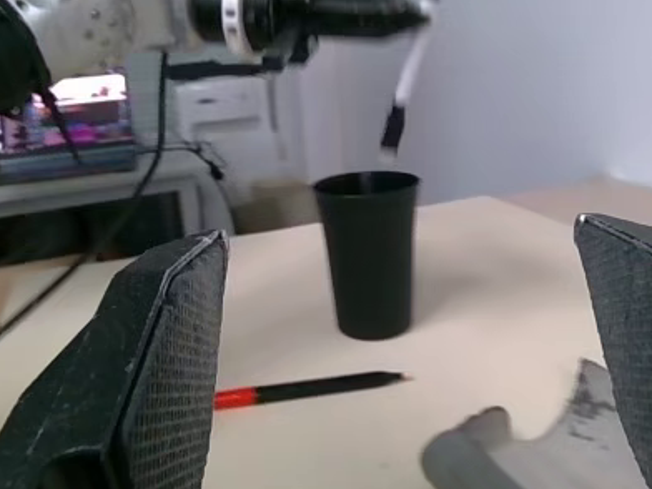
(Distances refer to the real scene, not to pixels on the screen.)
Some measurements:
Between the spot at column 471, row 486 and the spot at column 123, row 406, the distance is 0.271 meters.
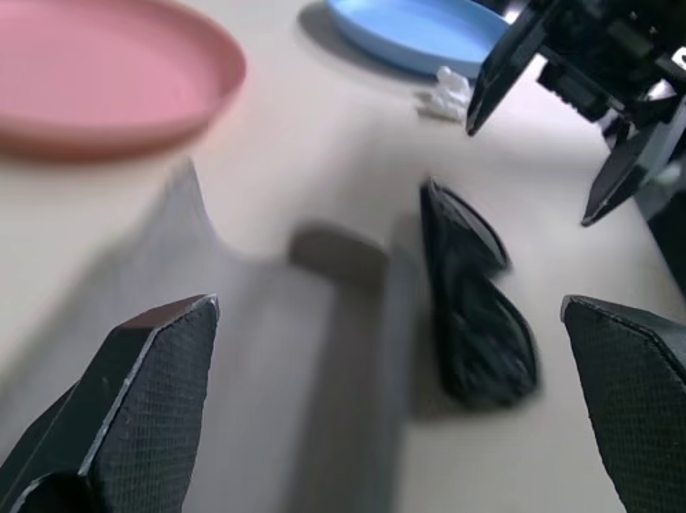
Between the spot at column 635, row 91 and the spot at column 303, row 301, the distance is 0.171 meters.
